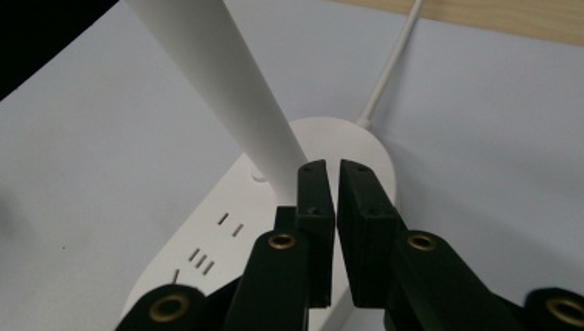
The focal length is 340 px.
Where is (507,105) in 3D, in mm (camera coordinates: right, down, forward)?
(129, -36, 198)

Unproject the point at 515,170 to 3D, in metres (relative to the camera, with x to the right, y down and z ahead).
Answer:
(0.121, 0.003, 0.179)

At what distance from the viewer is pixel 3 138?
1.244ft

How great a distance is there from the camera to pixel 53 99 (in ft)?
1.273

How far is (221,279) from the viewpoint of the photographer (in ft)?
0.560

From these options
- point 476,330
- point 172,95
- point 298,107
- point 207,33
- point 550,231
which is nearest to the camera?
point 476,330

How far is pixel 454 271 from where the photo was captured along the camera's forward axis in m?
0.058

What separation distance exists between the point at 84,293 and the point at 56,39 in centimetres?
48.6

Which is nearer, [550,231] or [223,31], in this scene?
[223,31]

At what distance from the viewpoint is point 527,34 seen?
21.8cm

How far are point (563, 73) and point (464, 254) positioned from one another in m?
0.126

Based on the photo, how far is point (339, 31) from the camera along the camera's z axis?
0.281 metres

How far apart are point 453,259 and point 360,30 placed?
0.249 metres

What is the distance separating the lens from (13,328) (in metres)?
0.239

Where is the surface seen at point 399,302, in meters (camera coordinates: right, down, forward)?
(0.022, 0.028, 0.067)

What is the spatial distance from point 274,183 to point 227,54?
7.0 cm

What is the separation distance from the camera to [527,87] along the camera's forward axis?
19.8cm

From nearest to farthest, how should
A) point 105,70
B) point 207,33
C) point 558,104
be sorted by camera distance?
point 207,33
point 558,104
point 105,70

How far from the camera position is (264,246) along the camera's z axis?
65mm

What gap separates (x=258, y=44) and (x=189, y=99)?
0.269 ft

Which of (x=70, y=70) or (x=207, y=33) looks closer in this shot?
(x=207, y=33)

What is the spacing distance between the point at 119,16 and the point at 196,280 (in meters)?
0.412
